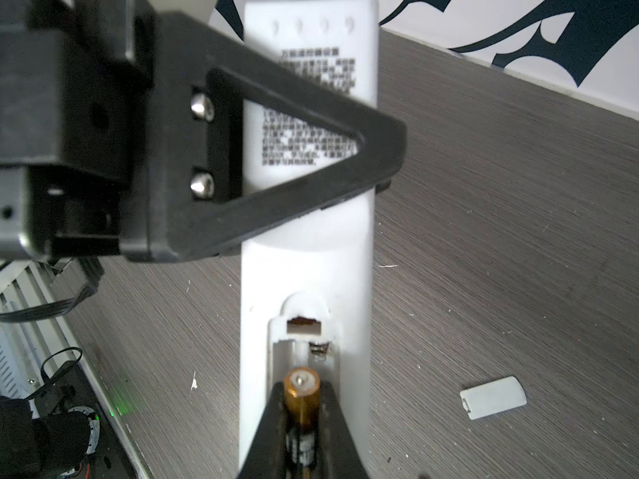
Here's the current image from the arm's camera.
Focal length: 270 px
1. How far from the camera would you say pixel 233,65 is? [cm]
7.9 cm.
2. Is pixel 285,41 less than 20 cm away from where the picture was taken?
Yes.
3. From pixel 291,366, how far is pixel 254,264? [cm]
3.7 cm.
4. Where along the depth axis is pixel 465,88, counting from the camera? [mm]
428 mm.
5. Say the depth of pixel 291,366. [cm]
9.5 cm.
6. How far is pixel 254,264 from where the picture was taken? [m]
0.093 m.
